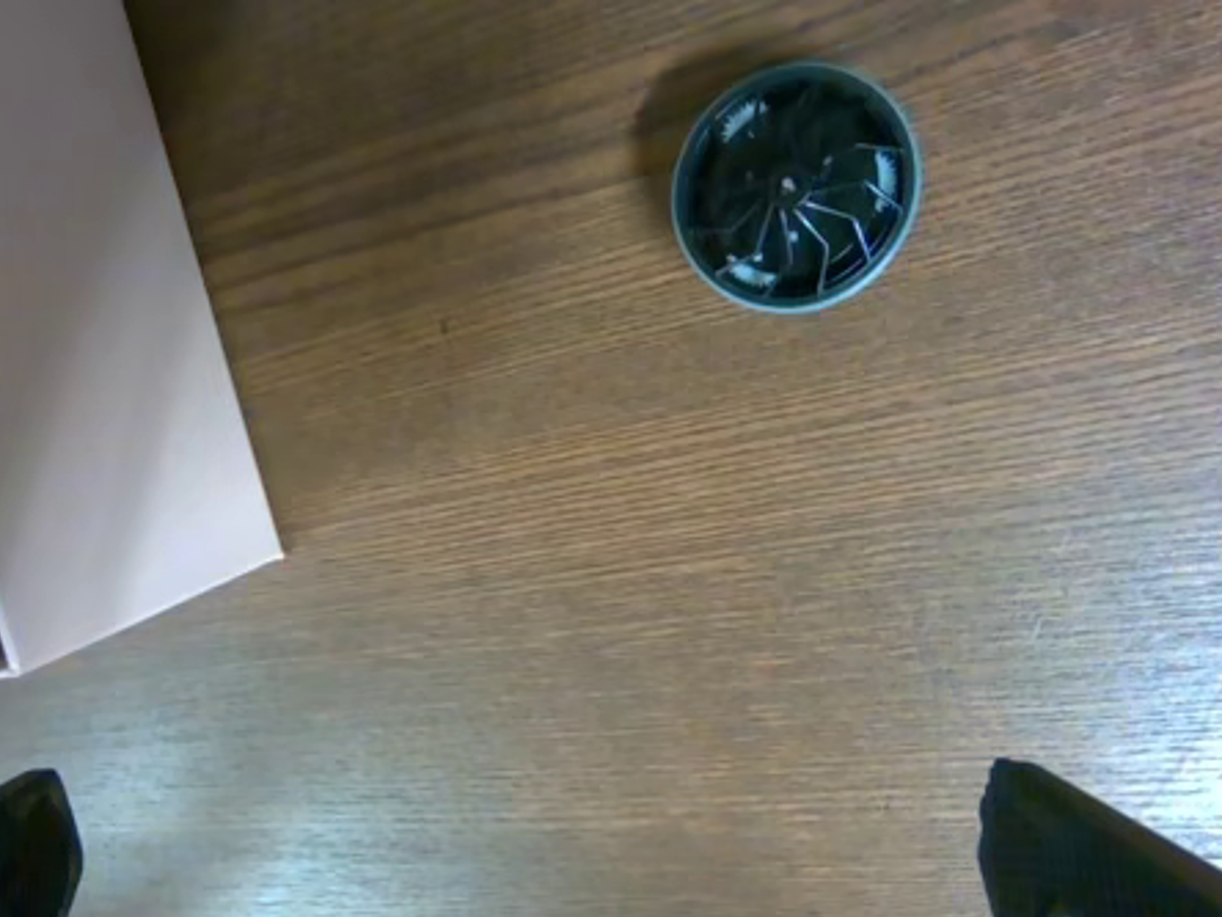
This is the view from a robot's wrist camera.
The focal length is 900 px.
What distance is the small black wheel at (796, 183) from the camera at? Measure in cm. About 19 cm
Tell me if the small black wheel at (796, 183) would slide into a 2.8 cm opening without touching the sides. No
